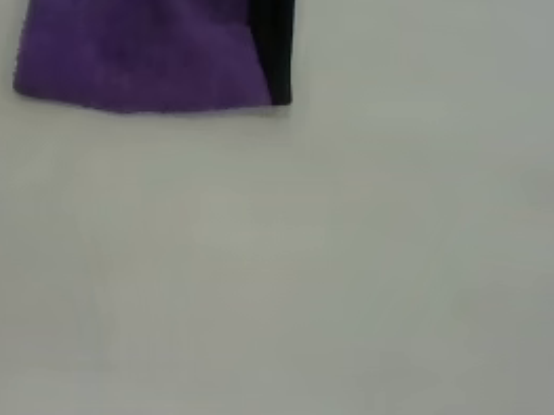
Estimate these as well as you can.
### The spot at pixel (x=354, y=116): more than 1.1 metres from the lens or not? Return a boolean.
False

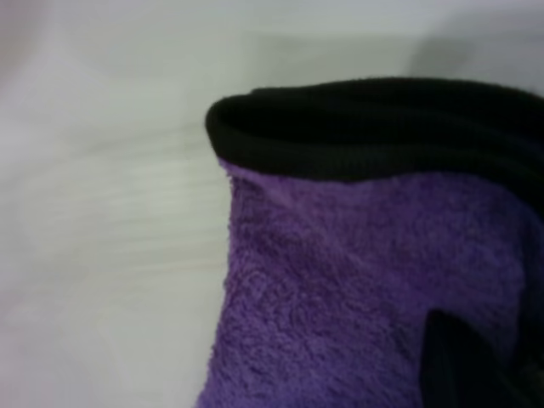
### The spot at pixel (x=541, y=19): more than 0.06 metres from the lens or not? Return a boolean.
True

